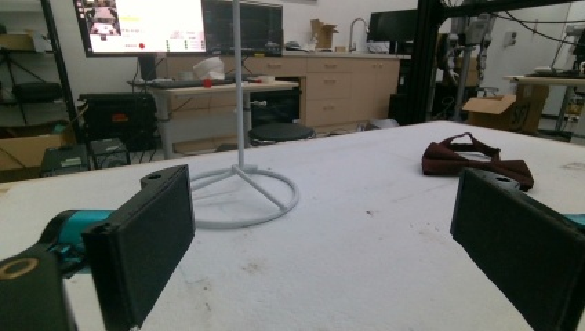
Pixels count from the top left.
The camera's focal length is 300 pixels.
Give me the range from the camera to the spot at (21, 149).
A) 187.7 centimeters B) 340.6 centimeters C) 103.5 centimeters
A) 187.7 centimeters
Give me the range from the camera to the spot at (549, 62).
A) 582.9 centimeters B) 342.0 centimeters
B) 342.0 centimeters
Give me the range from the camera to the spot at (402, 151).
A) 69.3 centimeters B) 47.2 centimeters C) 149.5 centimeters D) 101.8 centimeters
B) 47.2 centimeters
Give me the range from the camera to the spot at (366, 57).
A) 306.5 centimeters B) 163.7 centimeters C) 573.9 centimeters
A) 306.5 centimeters
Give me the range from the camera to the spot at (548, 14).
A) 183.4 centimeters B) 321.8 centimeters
B) 321.8 centimeters
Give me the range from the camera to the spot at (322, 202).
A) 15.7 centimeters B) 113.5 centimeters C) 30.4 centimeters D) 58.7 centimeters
C) 30.4 centimeters
